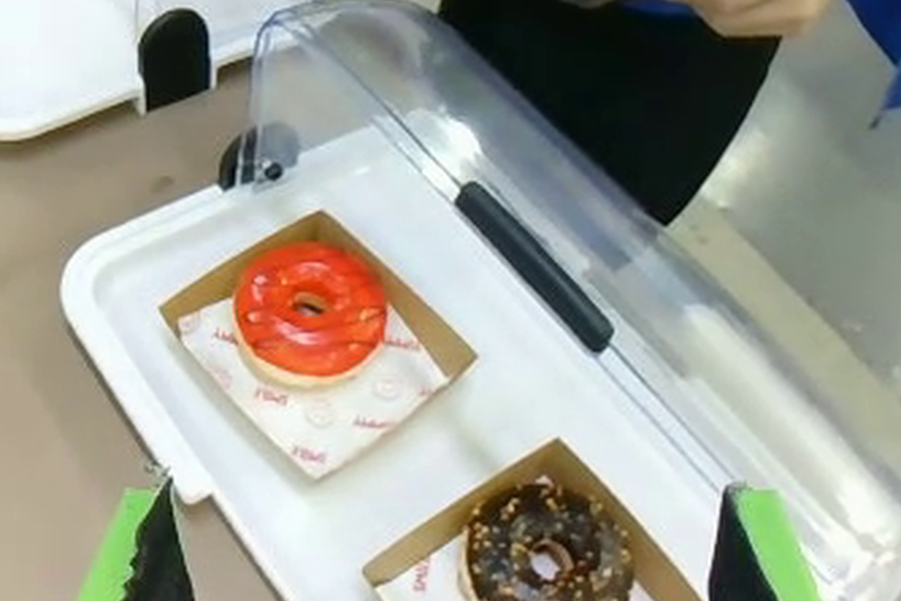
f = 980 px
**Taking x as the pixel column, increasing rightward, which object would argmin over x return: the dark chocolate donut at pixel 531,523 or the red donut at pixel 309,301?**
the red donut

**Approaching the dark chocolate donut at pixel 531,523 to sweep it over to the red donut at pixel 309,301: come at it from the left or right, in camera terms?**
right

